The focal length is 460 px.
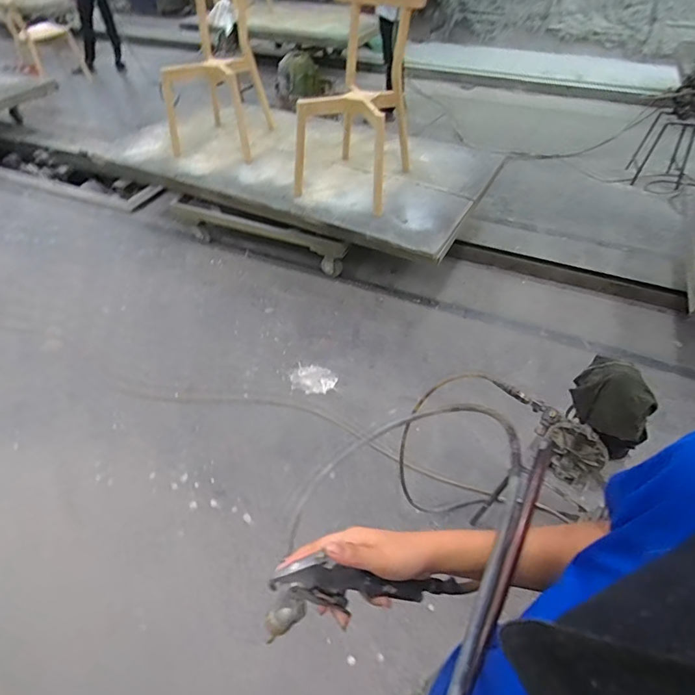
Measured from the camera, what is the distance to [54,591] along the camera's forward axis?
137.5 cm

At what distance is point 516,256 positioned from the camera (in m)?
2.503

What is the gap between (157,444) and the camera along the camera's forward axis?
5.587 feet

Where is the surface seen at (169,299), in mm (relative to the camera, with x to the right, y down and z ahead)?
(-848, -230, 2196)

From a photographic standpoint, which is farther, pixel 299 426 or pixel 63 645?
pixel 299 426

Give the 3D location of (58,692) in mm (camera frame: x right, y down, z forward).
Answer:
(-770, 919, 1231)

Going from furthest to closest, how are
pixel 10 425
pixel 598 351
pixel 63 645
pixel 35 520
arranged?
pixel 598 351, pixel 10 425, pixel 35 520, pixel 63 645

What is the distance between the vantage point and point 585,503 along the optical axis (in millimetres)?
1179

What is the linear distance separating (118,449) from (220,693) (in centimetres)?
85.9

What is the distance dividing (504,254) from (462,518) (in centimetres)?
153.3

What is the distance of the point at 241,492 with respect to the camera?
5.262ft

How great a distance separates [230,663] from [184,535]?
0.391 m

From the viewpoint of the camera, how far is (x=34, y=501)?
156.1 centimetres

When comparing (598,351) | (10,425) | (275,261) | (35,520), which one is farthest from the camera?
(275,261)

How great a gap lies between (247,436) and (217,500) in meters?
0.266

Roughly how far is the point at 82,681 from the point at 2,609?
325 millimetres

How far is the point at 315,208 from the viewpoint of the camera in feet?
6.693

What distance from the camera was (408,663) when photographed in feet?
4.131

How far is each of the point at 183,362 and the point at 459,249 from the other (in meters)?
1.518

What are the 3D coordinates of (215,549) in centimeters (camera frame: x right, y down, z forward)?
(-42.0, 64.0, 146.6)

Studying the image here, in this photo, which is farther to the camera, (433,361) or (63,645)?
(433,361)

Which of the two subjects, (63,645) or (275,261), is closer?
(63,645)

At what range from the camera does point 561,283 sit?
2383mm
